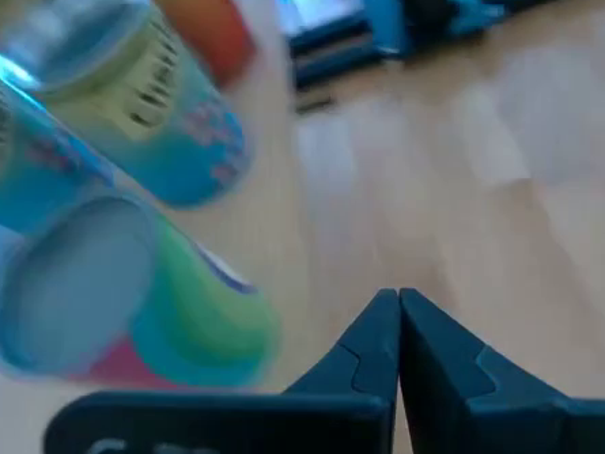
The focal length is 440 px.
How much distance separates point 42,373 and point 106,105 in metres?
0.109

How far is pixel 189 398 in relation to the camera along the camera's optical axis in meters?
0.038

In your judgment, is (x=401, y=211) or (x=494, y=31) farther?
(x=494, y=31)

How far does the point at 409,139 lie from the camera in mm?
407

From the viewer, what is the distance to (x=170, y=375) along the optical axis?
0.151 metres

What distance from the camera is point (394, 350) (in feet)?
0.232

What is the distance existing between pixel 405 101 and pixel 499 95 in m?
0.089

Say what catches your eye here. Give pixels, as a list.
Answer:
- green can [188, 316]

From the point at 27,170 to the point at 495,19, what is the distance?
0.424m

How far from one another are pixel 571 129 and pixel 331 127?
22.3 cm

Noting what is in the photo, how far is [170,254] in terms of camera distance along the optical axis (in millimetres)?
144

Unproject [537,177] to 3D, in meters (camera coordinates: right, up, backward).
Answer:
(0.194, 0.041, -0.343)

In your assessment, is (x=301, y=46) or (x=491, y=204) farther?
(x=301, y=46)

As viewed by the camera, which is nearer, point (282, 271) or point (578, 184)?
point (282, 271)

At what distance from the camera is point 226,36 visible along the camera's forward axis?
27.8 cm

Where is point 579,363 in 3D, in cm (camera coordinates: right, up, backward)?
(18.6, -9.2, -27.3)

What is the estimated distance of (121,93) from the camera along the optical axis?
192mm

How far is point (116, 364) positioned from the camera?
135mm
